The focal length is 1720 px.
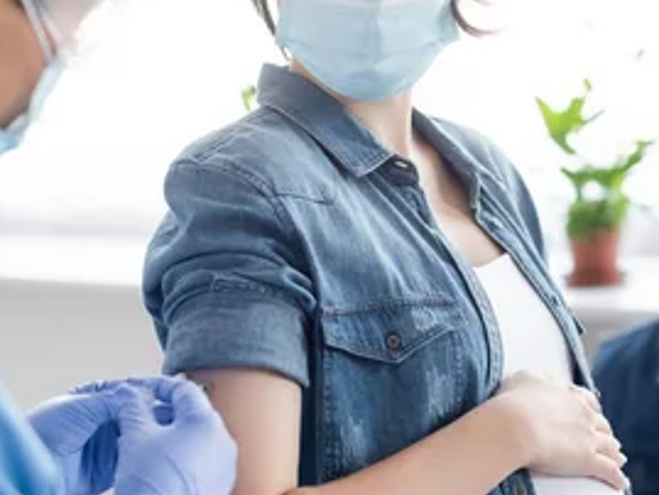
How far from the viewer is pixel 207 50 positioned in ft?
9.70

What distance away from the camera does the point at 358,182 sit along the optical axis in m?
1.28

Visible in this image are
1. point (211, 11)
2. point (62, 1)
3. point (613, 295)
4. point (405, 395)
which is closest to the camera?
point (62, 1)

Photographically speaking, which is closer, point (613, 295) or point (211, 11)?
point (613, 295)

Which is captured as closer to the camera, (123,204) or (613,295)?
(613,295)

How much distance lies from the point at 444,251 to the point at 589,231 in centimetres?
127

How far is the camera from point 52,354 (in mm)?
2922

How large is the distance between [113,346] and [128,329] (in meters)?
0.05

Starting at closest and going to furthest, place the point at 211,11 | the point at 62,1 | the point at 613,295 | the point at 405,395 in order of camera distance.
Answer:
the point at 62,1, the point at 405,395, the point at 613,295, the point at 211,11

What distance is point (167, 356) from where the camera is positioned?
46.7 inches

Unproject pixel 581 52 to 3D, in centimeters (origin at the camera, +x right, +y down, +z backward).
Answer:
(39, -30, -267)

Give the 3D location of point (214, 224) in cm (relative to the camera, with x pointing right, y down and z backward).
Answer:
(-8, -2, -118)

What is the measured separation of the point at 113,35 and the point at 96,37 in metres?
0.04

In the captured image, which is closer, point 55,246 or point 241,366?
point 241,366

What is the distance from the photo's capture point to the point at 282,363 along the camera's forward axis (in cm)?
114

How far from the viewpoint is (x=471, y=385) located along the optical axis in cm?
125

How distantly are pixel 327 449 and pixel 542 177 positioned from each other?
1.58 meters

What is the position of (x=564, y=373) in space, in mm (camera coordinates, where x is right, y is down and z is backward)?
(192, 103, -1395)

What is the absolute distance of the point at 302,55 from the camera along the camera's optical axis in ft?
4.33

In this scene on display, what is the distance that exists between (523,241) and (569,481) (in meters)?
0.21

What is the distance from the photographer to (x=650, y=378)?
7.28 feet

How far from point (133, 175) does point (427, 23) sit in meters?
1.81

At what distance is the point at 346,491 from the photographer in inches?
45.0
